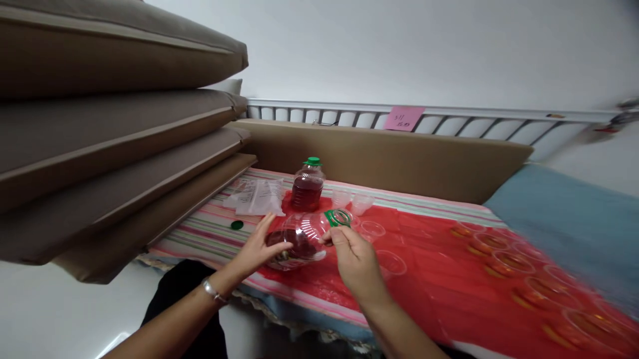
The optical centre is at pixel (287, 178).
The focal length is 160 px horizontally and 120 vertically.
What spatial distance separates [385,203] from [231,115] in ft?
2.64

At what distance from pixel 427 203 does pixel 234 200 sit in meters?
0.88

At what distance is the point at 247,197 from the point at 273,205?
14.0 cm

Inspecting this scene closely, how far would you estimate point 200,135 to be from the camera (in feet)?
1.77

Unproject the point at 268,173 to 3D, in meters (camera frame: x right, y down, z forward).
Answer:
(-0.112, -0.036, 0.937)

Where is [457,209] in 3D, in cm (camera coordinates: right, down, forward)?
(76.2, 18.9, 70.1)

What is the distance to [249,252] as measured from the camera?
26.6cm

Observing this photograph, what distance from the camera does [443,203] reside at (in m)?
0.76

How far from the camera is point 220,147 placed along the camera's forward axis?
657 mm

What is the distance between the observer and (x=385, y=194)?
79.6cm

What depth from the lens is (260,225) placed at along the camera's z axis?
1.036 ft

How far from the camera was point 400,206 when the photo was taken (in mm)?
685

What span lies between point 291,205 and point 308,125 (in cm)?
57.2

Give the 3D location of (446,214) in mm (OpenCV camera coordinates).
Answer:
(665, 202, 653)

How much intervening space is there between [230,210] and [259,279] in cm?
31.4

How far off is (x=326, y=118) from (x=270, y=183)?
2.018ft

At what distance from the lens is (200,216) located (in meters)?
0.58

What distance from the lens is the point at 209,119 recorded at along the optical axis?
49.6 centimetres
